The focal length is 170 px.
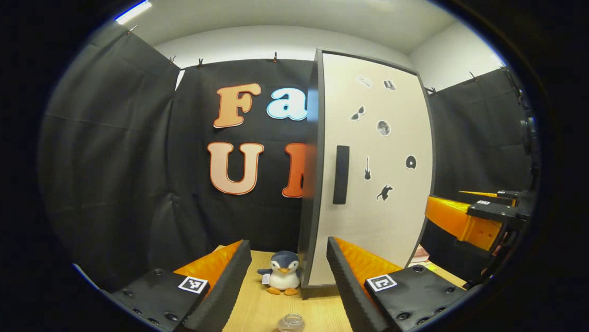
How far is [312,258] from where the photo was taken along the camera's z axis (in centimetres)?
38.7

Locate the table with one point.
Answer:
(261,315)

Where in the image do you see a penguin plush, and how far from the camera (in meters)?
(281, 280), 0.460 meters

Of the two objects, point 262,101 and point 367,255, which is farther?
point 262,101

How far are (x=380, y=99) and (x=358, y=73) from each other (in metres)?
0.105

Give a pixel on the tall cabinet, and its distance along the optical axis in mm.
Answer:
[371, 184], 373 mm

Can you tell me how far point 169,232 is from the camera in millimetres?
670

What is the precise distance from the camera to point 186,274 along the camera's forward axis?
0.070 m

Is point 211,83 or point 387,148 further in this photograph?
point 211,83

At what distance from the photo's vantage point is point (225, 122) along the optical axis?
0.858 meters

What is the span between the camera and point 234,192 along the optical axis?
0.848 metres

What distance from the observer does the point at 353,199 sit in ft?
1.223

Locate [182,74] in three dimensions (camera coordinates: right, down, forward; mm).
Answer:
(-778, -736, 810)

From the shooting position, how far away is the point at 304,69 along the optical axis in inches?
35.90

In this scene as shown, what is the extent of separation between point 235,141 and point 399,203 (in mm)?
823

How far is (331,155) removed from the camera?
378 mm

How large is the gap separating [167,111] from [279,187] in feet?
2.774

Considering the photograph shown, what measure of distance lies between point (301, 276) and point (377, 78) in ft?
2.358

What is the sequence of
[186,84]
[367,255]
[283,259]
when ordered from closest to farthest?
[367,255]
[283,259]
[186,84]

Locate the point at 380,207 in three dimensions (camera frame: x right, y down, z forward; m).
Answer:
(0.220, 0.118, 0.376)

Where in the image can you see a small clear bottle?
(290, 327)
